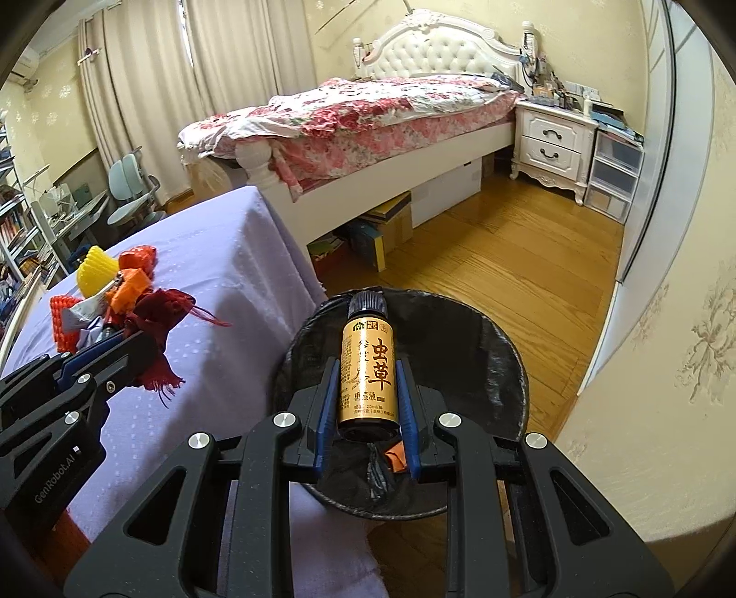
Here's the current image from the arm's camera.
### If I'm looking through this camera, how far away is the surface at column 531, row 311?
Around 87.4 cm

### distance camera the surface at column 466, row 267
Around 106.9 cm

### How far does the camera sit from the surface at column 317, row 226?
Around 87.6 cm

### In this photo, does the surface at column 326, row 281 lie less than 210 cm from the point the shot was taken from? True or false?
True

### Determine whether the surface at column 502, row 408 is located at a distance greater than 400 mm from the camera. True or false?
False

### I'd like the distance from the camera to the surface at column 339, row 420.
Around 9.6 cm

